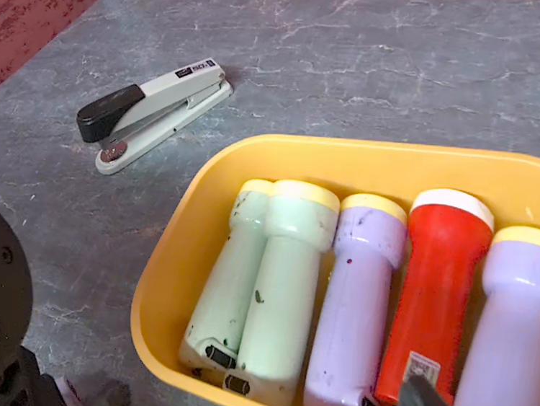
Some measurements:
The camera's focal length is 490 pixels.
For an observer opposite the camera and looking at it, does the lilac flashlight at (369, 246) appear to the left of the grey-white stapler? -> yes
In the camera image, which one lacks the other on its left side: the lilac flashlight or the grey-white stapler? -> the grey-white stapler
With x increasing rightward, is the step dx from the image centre to the shallow orange-yellow plastic tray at (532, 192) positive? -> yes
Stitching this image onto the right end of a panorama, would the shallow orange-yellow plastic tray at (532, 192) sit nearer the stitch line than the far edge? -> no
